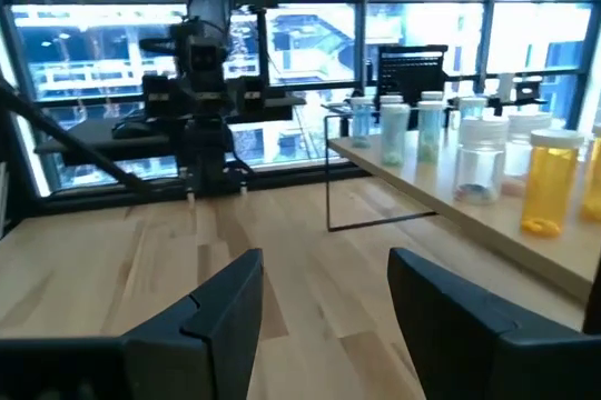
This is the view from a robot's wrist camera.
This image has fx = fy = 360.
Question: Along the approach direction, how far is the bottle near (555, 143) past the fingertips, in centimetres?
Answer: 10.4 cm.

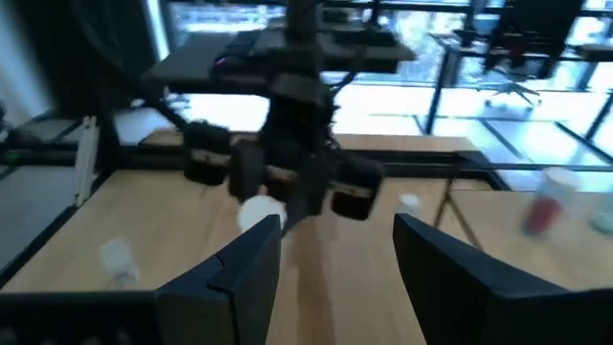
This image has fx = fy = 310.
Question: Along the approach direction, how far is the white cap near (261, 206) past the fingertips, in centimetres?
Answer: 6.8 cm.

